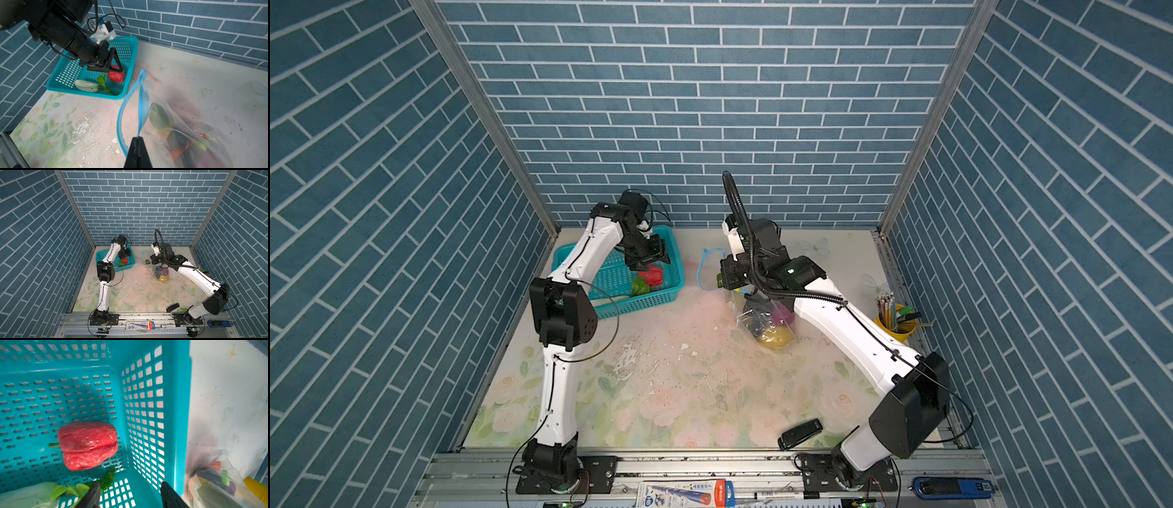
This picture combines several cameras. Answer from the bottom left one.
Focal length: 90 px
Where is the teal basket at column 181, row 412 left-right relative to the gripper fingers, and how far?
Right 4.8 centimetres
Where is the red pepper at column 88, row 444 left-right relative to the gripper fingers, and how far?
Left 5.1 centimetres
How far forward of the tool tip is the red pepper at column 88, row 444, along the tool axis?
3.7 centimetres
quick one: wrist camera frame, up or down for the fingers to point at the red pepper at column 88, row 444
Up
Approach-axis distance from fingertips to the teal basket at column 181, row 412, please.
2.2 centimetres
